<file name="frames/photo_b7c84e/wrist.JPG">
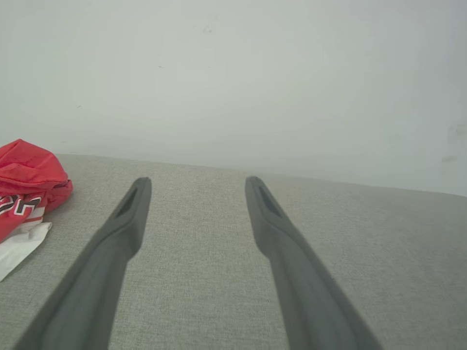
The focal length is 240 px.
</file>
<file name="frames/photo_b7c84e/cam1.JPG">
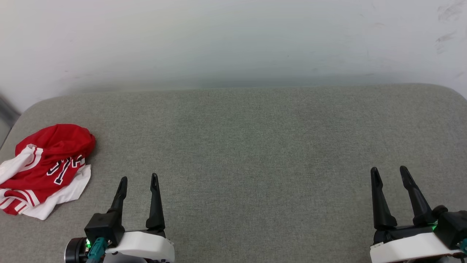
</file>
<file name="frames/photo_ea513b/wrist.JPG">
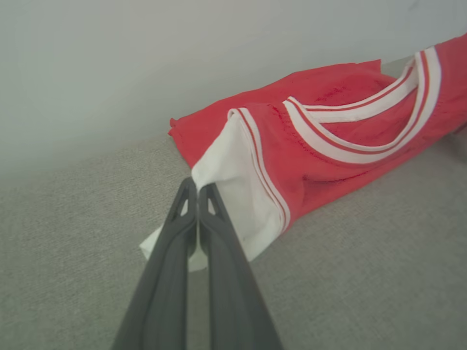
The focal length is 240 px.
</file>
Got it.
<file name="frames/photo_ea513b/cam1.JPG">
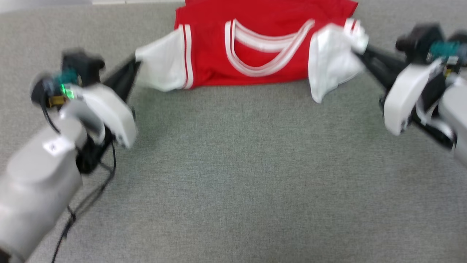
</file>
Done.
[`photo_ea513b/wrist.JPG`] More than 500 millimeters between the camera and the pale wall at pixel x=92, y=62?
nope
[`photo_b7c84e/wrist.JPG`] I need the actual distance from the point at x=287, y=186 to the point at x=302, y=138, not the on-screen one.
They're about 270 millimeters apart.
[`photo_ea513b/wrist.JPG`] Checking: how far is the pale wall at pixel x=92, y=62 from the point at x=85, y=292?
Around 328 millimeters.
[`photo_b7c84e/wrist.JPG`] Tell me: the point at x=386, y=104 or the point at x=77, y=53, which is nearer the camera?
It looks like the point at x=77, y=53 is nearer.
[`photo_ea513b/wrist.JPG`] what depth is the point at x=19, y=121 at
Estimated at 339 millimeters.
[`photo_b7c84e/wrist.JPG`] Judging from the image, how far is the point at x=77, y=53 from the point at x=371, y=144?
Looks like 812 millimeters.
